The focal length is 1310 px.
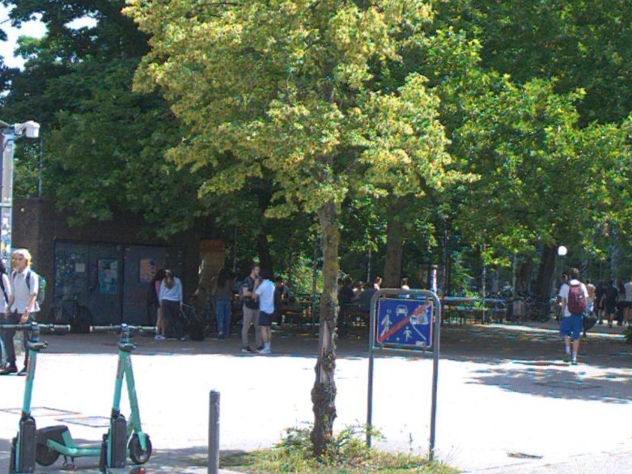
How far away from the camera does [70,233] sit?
108 ft

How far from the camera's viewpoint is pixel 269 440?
13546 mm

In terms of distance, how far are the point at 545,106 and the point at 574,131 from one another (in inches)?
51.3

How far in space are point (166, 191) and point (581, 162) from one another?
32.9 ft

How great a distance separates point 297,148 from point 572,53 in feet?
91.4

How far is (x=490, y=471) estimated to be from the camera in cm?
1201

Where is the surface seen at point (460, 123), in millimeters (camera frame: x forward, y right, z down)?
(27030, 2996, -2239)

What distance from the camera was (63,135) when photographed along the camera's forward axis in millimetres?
31560

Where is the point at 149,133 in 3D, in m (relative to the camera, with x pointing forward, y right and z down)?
(32.37, -4.09, -2.41)

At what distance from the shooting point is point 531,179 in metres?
27.1

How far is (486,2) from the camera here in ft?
96.1

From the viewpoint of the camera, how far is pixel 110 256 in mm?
34125

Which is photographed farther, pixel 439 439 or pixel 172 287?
pixel 172 287

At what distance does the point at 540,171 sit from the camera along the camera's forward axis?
1063 inches

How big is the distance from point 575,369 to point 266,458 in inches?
544

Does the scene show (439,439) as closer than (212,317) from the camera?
Yes

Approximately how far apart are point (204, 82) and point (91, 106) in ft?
69.0

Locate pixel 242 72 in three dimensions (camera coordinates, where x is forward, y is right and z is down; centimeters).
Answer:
(1133, -63, -135)

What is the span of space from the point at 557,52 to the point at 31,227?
14.3 meters

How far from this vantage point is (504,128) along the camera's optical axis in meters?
28.0
